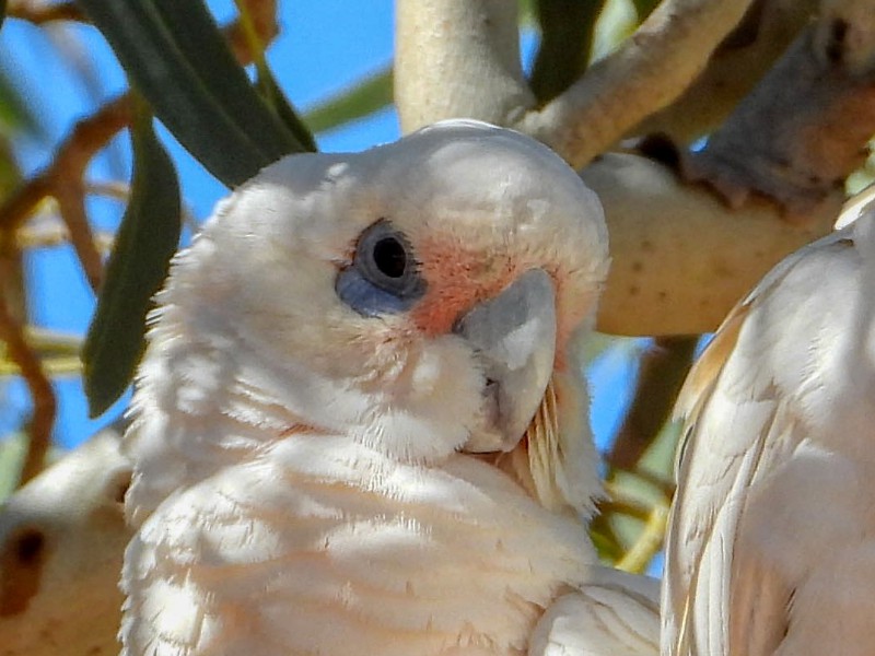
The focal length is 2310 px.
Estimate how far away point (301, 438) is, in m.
0.403
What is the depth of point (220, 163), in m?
0.437
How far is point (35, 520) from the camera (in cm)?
45.4
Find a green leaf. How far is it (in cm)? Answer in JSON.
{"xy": [132, 271], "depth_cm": 46.0}
